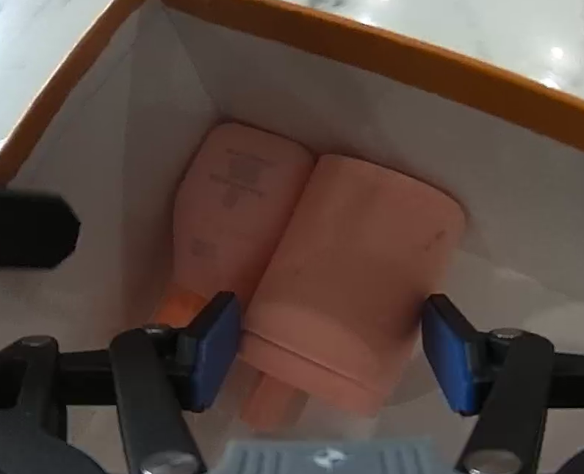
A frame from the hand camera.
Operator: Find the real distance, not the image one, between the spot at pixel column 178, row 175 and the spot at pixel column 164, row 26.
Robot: Roughly 5.9 centimetres.
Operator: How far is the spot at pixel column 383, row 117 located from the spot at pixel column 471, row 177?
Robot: It's about 3.1 centimetres.
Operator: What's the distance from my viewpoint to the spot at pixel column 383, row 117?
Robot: It's 15.3 centimetres away.
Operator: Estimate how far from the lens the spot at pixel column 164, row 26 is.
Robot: The depth is 15.4 centimetres.
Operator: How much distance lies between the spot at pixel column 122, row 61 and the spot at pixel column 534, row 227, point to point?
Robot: About 13.2 centimetres, straight-line.
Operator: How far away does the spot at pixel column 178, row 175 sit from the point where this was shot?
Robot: The camera is 19.7 centimetres from the spot at pixel column 178, row 175.
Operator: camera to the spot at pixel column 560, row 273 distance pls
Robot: Its depth is about 17.5 centimetres.
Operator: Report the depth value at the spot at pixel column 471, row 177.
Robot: Roughly 15.4 centimetres from the viewpoint.
